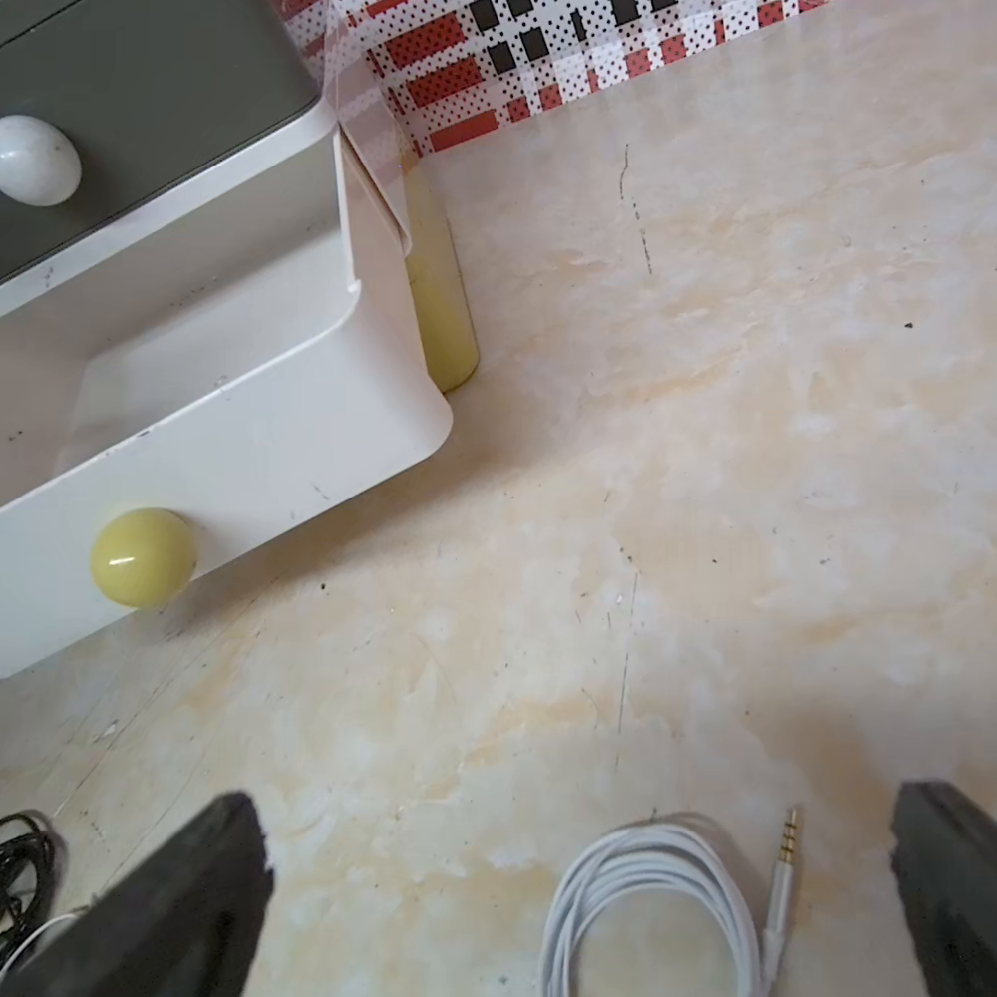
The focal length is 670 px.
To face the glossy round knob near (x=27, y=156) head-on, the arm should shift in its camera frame up.
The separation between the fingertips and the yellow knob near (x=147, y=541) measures 175 mm.
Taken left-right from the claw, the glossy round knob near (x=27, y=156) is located 197 mm left.
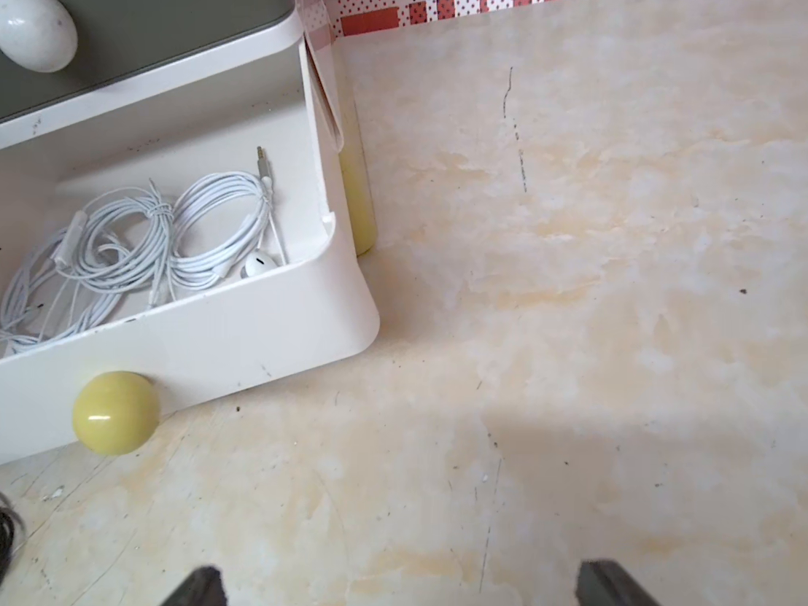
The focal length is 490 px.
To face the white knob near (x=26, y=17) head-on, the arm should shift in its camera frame up.
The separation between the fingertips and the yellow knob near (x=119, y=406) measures 131 mm.
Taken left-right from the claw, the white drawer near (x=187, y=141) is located 137 mm left.
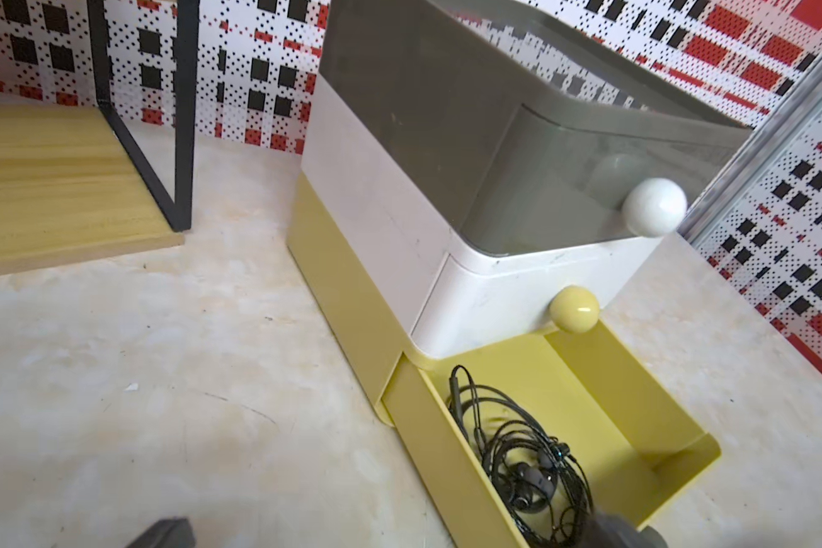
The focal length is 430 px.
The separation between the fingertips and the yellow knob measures 206 mm.
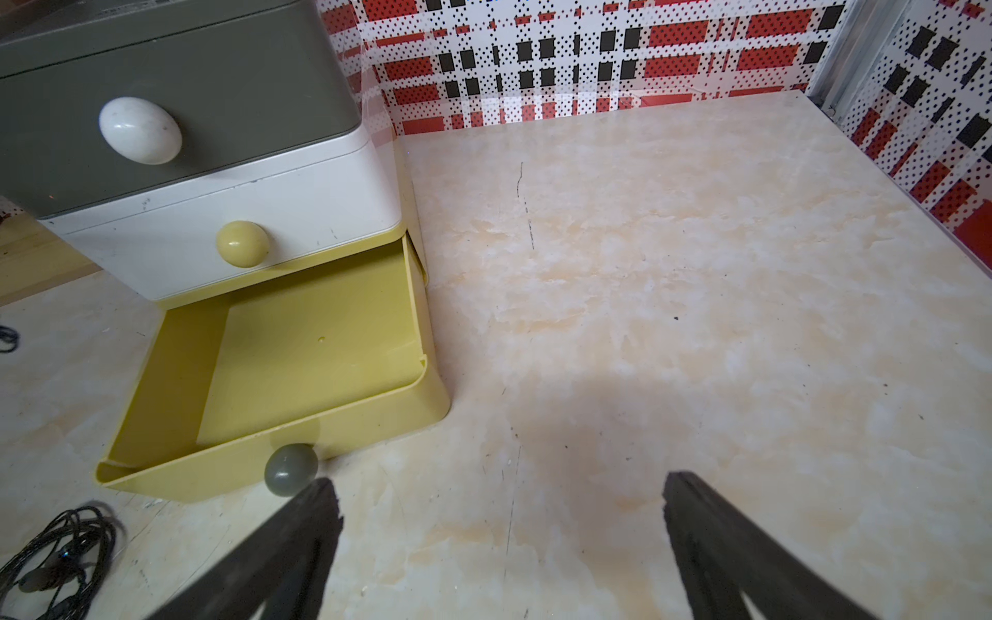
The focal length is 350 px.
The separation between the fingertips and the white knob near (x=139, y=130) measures 230 mm.
